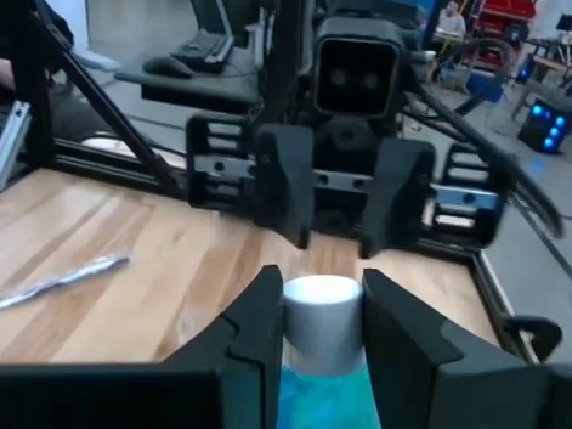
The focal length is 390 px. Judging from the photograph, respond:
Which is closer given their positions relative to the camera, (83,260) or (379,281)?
(379,281)

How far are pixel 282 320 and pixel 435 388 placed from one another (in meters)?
0.04

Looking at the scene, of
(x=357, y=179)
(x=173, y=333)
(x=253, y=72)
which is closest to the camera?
(x=357, y=179)

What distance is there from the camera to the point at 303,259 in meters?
0.57

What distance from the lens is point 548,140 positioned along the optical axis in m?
4.11

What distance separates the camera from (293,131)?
20.8 cm

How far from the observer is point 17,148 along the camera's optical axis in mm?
592

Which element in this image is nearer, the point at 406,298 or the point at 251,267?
the point at 406,298

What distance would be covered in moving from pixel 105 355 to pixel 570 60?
223.71 inches

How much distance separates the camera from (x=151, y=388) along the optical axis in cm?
3.5

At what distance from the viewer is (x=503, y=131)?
446.1 cm

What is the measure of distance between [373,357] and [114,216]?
55.6 cm

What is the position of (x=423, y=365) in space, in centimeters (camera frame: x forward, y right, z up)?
(6.4, 2.2, -2.4)

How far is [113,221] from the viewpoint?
563 millimetres

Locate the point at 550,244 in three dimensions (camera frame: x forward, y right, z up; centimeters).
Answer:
(254.2, 171.1, -19.6)

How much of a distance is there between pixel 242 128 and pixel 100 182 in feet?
1.62

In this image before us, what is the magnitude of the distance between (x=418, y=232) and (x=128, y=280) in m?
0.38

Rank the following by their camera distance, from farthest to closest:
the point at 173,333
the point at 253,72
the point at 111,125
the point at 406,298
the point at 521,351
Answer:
the point at 253,72 → the point at 111,125 → the point at 521,351 → the point at 173,333 → the point at 406,298

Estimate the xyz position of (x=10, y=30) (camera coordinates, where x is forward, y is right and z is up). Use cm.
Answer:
(53.7, -37.8, 25.1)

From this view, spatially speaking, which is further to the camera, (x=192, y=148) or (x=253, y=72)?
(x=253, y=72)

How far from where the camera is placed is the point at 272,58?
1.693 feet

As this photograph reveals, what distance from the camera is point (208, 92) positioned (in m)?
0.95

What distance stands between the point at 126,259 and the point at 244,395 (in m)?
0.49
